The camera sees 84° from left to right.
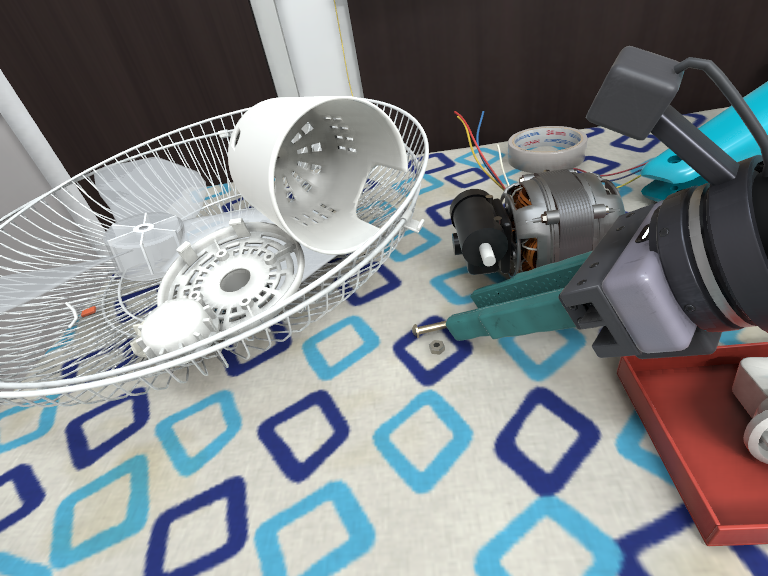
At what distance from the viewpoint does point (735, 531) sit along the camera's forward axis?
18.0 centimetres

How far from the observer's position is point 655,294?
0.553 ft

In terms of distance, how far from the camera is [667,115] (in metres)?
0.158

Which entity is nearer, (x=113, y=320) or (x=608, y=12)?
(x=113, y=320)

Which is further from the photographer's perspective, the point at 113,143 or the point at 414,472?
the point at 113,143

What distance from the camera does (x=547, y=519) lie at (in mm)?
209

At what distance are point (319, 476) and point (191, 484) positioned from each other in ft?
0.259

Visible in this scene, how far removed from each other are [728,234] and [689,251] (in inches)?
0.61

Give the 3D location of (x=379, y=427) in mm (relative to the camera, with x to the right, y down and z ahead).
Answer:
(-3, 87, 264)

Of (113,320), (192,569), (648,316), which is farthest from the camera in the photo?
(113,320)

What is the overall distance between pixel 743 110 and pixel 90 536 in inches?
14.29

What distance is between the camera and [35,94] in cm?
82.4

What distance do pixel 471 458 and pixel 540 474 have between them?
0.120 feet

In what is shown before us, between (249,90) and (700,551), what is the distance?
900 mm

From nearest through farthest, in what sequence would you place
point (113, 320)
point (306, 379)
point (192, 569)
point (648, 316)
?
point (648, 316) < point (192, 569) < point (306, 379) < point (113, 320)

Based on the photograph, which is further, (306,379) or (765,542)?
(306,379)

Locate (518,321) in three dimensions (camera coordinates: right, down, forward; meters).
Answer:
(0.078, 0.019, 0.246)

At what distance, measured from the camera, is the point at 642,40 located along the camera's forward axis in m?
0.771

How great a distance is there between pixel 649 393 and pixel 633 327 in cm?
9.8

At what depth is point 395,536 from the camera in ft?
0.701

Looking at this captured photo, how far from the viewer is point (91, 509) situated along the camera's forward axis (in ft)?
0.824

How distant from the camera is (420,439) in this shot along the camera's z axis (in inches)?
9.98

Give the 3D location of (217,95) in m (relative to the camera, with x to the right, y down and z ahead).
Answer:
(-0.324, -0.375, 0.827)
